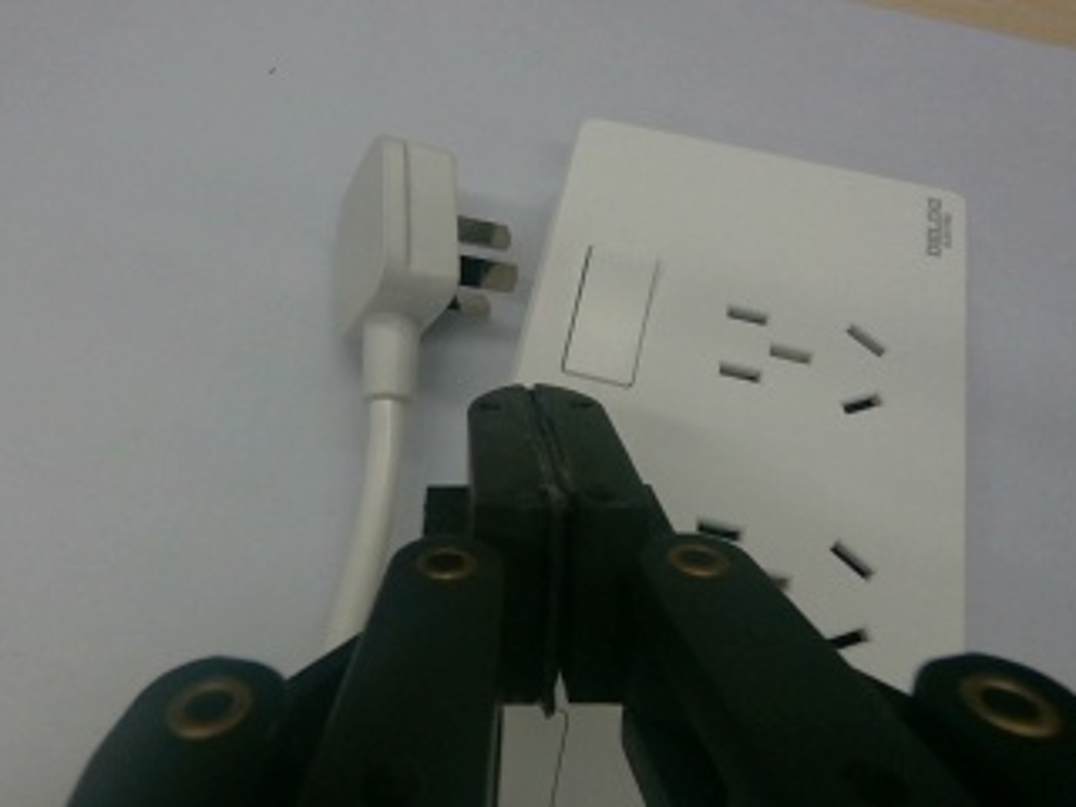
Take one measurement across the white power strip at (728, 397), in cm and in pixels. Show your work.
True size ≈ 8.5 cm
Endpoints: (519, 355), (964, 446)
Size in the image = √((964 - 519)² + (446 - 355)²) = 454 px
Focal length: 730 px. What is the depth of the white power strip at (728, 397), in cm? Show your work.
Depth = focal length · true size / size in the image = 730 · 8.5 / 454 = 13.7 cm
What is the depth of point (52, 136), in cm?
19.6
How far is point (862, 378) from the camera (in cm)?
14.1
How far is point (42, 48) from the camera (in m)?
0.21
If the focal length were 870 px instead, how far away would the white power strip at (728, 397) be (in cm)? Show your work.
Depth = focal length · true size / size in the image = 870 · 8.5 / 454 = 16.3 cm
